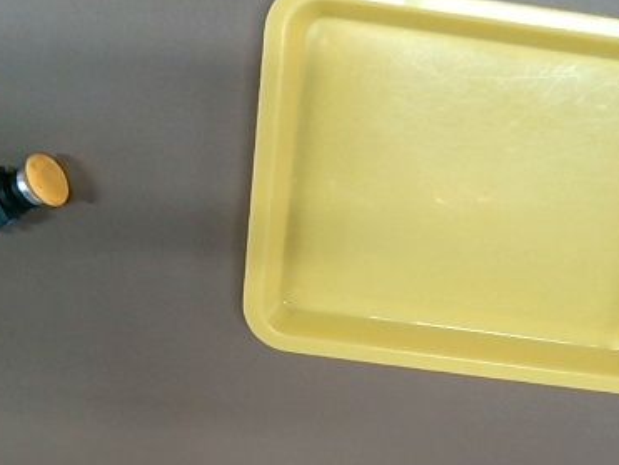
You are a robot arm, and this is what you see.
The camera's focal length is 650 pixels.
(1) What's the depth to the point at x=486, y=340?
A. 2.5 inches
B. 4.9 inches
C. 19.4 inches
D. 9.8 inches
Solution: C. 19.4 inches
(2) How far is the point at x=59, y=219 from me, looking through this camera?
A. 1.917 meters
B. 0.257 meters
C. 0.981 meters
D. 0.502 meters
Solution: D. 0.502 meters
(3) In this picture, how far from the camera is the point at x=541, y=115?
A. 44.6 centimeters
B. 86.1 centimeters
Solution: A. 44.6 centimeters
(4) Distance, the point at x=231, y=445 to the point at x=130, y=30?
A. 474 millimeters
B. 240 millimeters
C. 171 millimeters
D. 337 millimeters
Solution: D. 337 millimeters
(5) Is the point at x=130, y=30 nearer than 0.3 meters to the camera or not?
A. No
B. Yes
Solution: A. No
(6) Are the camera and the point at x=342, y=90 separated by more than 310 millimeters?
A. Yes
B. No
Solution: A. Yes
